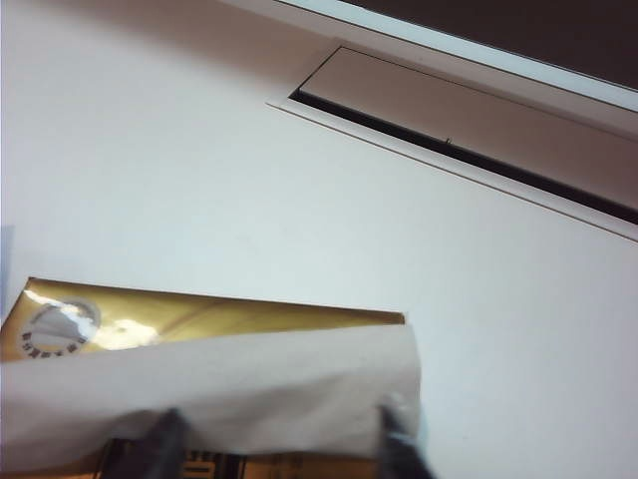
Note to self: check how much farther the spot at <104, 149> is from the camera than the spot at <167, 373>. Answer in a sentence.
The spot at <104, 149> is 7.2 inches farther back.
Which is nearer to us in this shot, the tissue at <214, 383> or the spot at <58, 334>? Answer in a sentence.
The tissue at <214, 383> sits closer.
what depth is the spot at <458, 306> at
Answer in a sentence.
The depth is 9.3 inches.
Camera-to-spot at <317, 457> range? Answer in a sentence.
The depth is 4.8 inches.
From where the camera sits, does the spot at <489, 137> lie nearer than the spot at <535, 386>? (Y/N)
N
